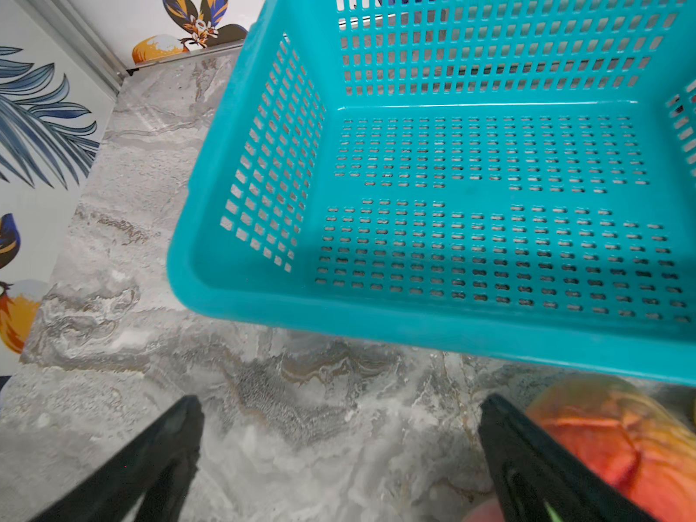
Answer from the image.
Q: Which is nearer to the camera, would you say: pixel (26, 302) or the orange-red peach at (624, 447)? Answer in a sentence.
A: That would be the orange-red peach at (624, 447).
Q: From the camera, how far is pixel (82, 147)? Tell me briefly.
A: About 0.378 m.
Q: Identify the one closer to the camera: pixel (332, 154) or pixel (402, 291). Answer in a sentence.
A: Pixel (402, 291) is nearer.
